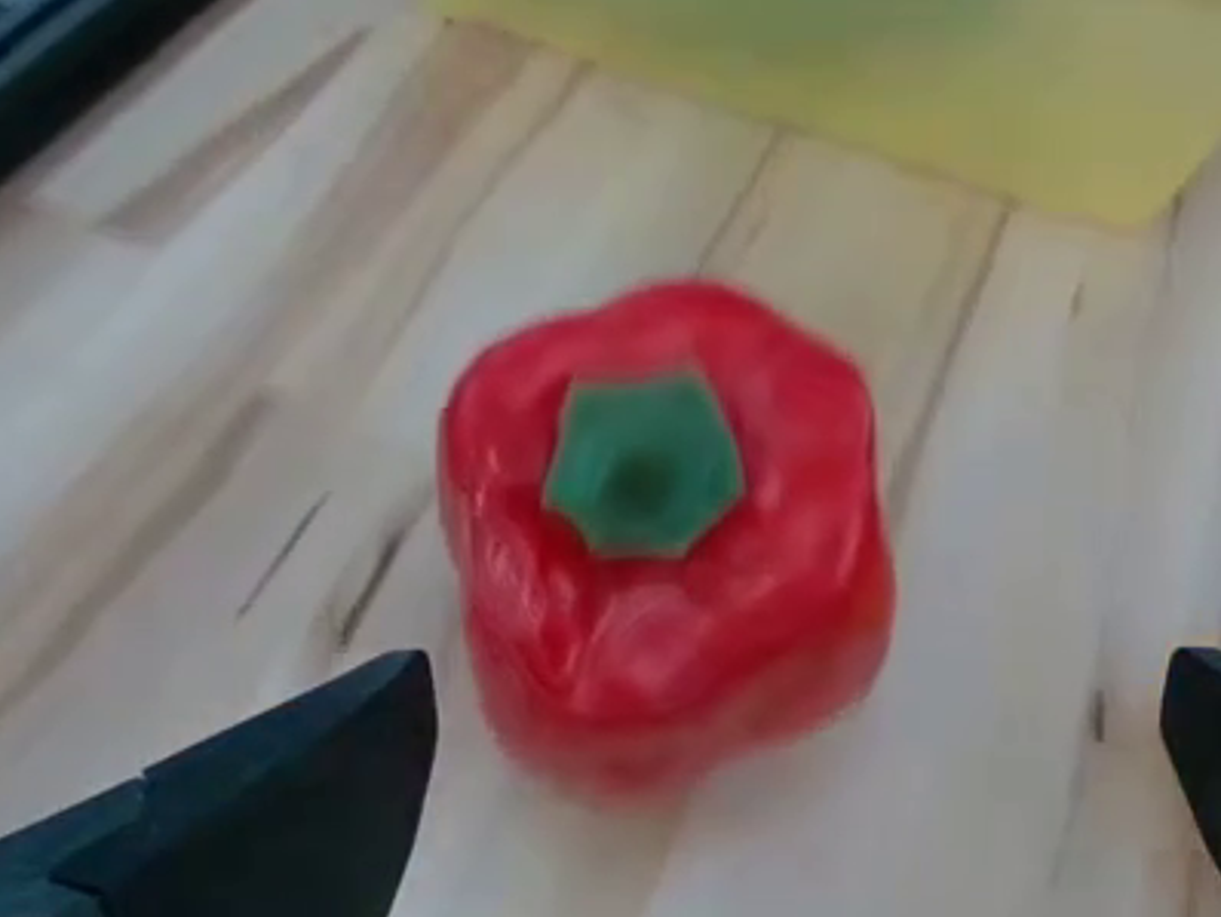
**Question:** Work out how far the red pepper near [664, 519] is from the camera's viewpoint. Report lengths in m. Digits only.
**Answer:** 0.140

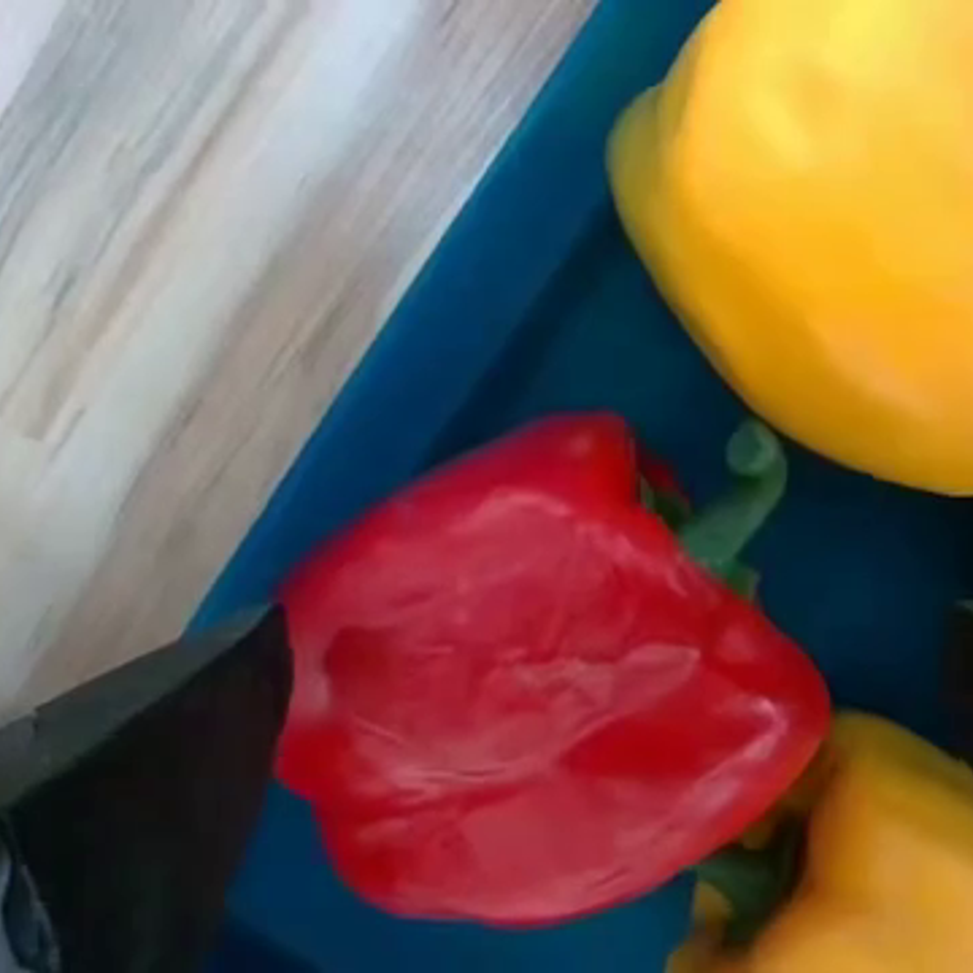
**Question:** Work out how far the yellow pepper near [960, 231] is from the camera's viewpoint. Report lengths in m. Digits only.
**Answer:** 0.101

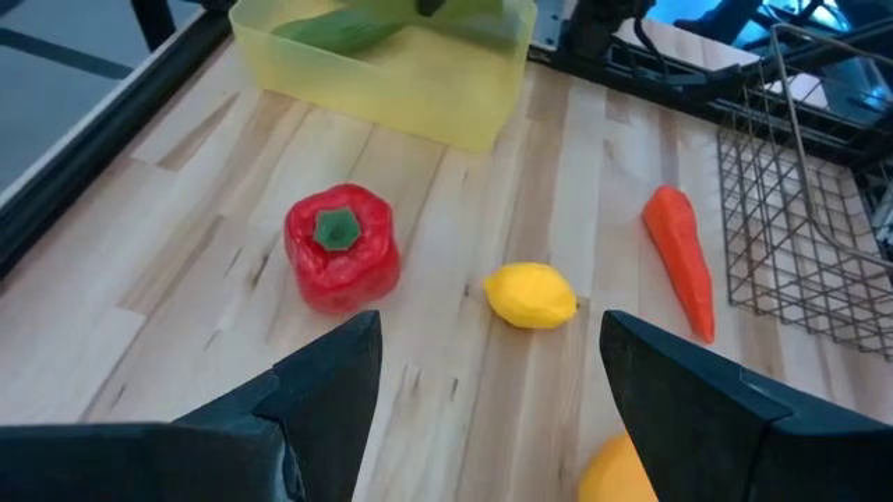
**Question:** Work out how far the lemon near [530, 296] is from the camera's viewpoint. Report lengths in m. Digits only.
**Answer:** 0.322

